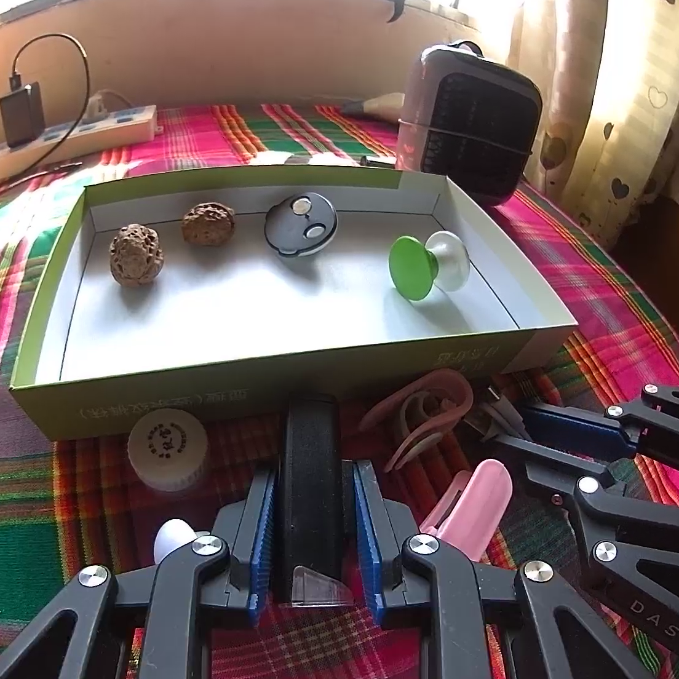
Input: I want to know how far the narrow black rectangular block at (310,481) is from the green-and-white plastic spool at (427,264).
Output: 12.2 cm
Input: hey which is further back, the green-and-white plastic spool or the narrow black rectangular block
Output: the green-and-white plastic spool
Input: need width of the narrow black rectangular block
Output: 1.9 cm
